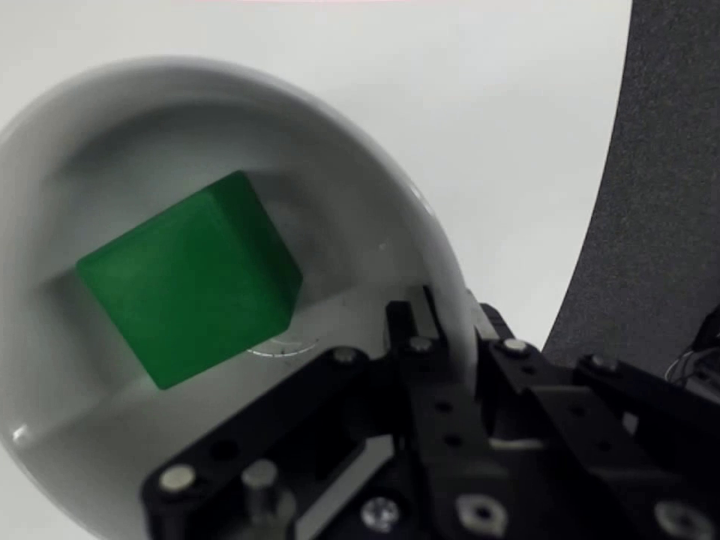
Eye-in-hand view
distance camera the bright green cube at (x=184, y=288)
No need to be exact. 18 centimetres, roughly.
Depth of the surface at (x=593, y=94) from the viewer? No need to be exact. Estimated at 35 centimetres.
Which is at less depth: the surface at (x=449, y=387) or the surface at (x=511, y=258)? The surface at (x=449, y=387) is closest.
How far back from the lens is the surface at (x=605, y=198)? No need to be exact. It's 167 centimetres away.
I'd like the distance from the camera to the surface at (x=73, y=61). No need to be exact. About 21 centimetres.
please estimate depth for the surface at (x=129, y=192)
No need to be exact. The camera is 19 centimetres from the surface at (x=129, y=192).
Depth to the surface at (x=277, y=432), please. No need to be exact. Close to 10 centimetres.
